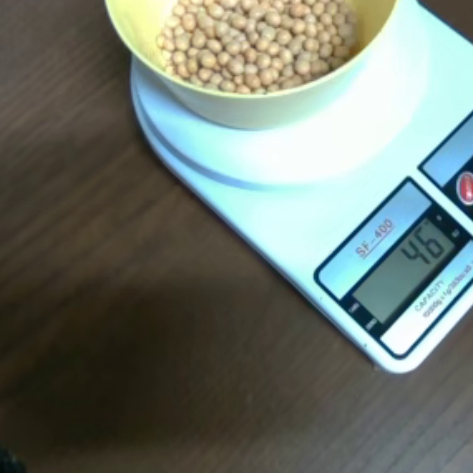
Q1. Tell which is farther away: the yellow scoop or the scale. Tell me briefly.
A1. The scale.

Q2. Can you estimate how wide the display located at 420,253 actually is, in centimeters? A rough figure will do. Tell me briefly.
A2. Around 2 cm, I'd say.

